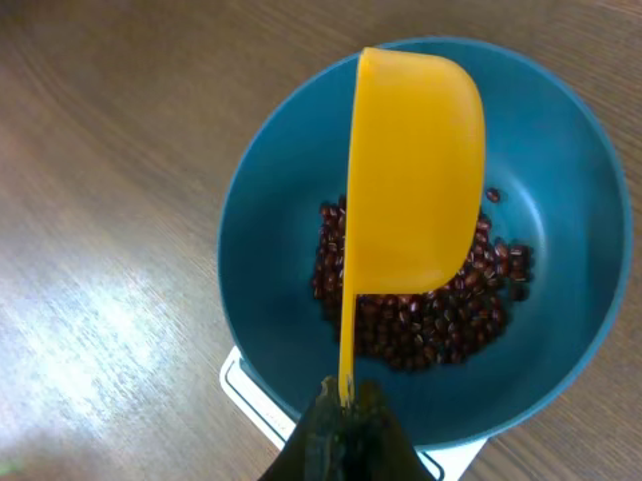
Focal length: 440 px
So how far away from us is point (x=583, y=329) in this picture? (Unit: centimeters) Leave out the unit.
14.8
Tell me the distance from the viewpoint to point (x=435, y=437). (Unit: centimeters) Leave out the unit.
15.5
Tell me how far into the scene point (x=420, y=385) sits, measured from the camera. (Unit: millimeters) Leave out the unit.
207
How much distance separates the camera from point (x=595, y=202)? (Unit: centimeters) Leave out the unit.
15.5
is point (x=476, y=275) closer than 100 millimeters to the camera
Nope
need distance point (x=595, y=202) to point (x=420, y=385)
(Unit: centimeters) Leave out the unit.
11.3
